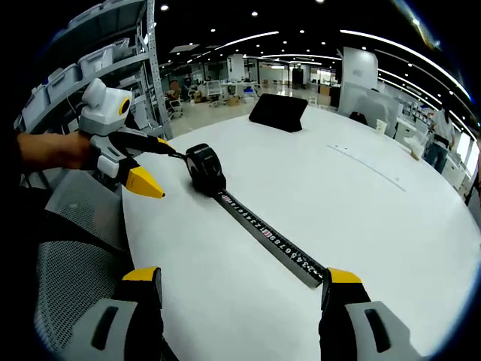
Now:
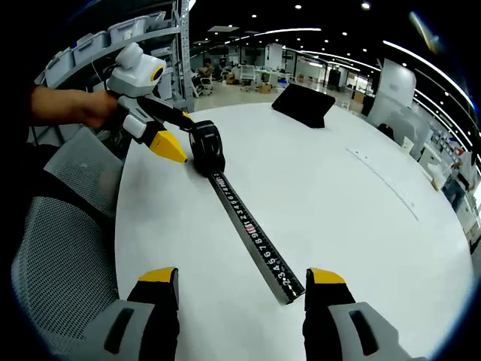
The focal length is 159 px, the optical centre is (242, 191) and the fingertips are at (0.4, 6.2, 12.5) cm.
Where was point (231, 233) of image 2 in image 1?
[249, 241]
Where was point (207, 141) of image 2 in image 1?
[208, 163]
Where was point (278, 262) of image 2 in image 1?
[299, 255]
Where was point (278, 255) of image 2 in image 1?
[297, 249]
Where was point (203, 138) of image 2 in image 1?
[203, 160]
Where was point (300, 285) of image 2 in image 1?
[323, 268]
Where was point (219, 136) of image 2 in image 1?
[216, 157]
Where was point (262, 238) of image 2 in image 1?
[280, 239]
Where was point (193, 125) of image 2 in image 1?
[189, 151]
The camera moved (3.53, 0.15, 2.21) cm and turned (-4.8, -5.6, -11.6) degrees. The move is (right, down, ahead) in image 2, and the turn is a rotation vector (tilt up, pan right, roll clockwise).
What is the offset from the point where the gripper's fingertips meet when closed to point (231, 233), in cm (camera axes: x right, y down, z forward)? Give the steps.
Match in image 1: (249, 241)
Lens distortion: small
Without the rotation = (249, 241) rotated by (4.8, 5.6, 11.6) degrees = (256, 229)
Parallax in x = 256 - 231 = 25 px
Pixels from centre = 256 - 242 = 14 px
Depth = (focal length · move right - pixels from centre · move ahead) / parallax = (159 · 3.53 - 14 · 2.21) / 25 = (561.27 - 30.94) / 25 = 530.33 / 25 = 21.2 cm
Right of the camera = (x - centre x) · depth / focal length = (231 - 242) · 21.2 / 159 = -1.5 cm
Down from the camera = (y - centre y) · depth / focal length = (233 - 191) · 21.2 / 159 = 5.6 cm
From the fingertips = (right, down, depth) - fingertips = (-1.5, 5.6, 21.2) - (0.4, 6.2, 12.5) = (-1.9, -0.6, 8.7) cm
If I closed now, would that point be between the fingertips? no
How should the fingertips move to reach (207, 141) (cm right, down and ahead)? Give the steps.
Match in image 1: (208, 163)
Lens distortion: small
Without the rotation = (208, 163) rotated by (4.8, 5.6, 11.6) degrees = (231, 145)
Parallax in x = 231 - 207 = 24 px
Pixels from centre = 231 - 242 = -11 px
Depth = (focal length · move right - pixels from centre · move ahead) / parallax = (159 · 3.53 - (-11) · 2.21) / 24 = (561.27 - (-24.31)) / 24 = 585.58 / 24 = 24.4 cm
Right of the camera ≈ -5.6 cm
Down from the camera ≈ -8.1 cm
From the fingertips = (right, down, depth) - fingertips = (-5.6, -8.1, 24.4) - (0.4, 6.2, 12.5) = (-6.0, -14.3, 11.9) cm
If I closed now, would that point be between the fingertips? no
